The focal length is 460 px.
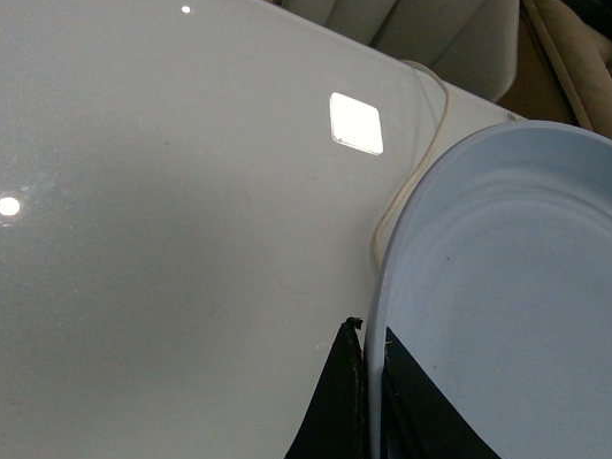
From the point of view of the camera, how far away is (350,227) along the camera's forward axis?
1.608ft

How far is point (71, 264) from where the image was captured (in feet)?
1.10

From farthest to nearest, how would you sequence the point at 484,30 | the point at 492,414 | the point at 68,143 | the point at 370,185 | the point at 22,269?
1. the point at 484,30
2. the point at 370,185
3. the point at 68,143
4. the point at 22,269
5. the point at 492,414

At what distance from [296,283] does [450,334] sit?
30.4 centimetres

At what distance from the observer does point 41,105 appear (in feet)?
1.25

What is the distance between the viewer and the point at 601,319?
151mm

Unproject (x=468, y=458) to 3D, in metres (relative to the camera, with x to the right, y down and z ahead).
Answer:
(0.023, 0.032, 0.064)

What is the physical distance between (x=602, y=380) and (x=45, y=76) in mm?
443

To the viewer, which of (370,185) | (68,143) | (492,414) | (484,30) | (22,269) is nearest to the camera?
(492,414)

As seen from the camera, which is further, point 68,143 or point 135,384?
point 68,143

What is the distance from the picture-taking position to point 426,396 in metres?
0.07

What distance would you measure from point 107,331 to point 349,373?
0.961 ft

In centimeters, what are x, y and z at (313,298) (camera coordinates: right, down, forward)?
(0.7, 6.4, 42.7)

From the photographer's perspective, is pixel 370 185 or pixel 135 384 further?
pixel 370 185

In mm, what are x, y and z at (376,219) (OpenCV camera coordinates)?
(80, -12, 516)

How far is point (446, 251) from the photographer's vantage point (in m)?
0.14

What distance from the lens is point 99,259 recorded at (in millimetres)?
347

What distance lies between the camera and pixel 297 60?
571 millimetres

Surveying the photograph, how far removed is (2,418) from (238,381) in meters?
0.15

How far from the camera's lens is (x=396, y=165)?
57.5 cm

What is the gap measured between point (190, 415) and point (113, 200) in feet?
0.59

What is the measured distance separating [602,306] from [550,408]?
4.9 centimetres

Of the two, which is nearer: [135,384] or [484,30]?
[135,384]
